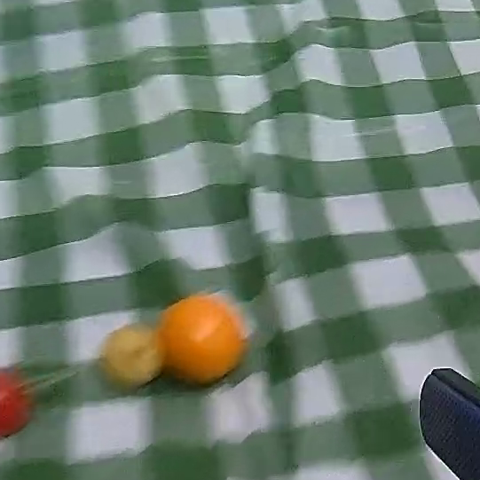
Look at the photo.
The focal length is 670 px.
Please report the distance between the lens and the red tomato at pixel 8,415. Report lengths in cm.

26.0

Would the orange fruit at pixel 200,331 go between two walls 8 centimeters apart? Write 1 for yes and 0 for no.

1

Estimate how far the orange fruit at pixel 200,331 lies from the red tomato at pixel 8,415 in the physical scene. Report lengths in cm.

9.0

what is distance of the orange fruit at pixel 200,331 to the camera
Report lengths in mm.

283

